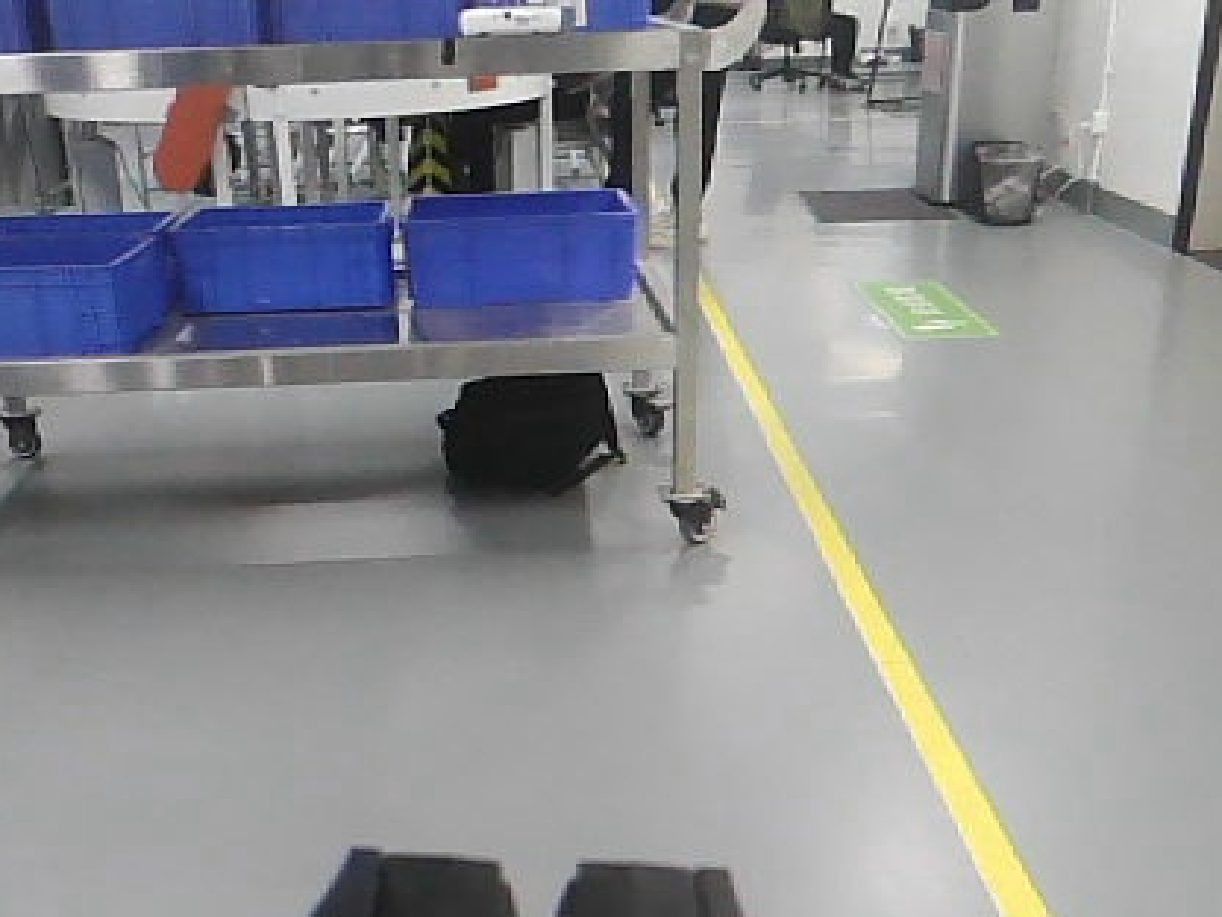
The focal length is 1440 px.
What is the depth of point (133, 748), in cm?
199.0
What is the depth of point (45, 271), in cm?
242.7
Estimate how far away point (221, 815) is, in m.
1.83
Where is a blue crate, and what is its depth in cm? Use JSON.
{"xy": [524, 248], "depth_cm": 273.9}
